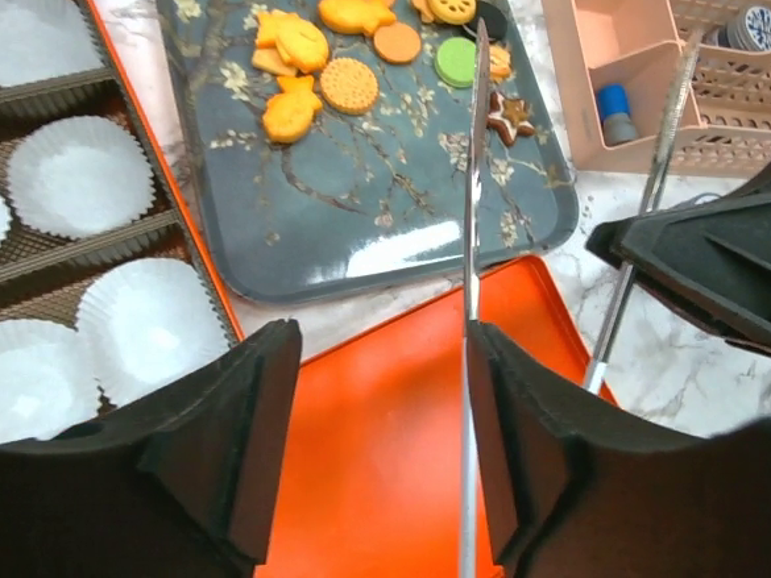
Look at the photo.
> Swiping on a touchscreen showing this image from the orange lid at (374, 446) straight over to the brown star at (512, 115), would the swipe go right or left?
Right.
> Sweeping your eyes across this photo in one direction, from which side, left or right, should you start so that the orange lid at (374, 446) is seen before the brown star at (512, 115)?
Left.
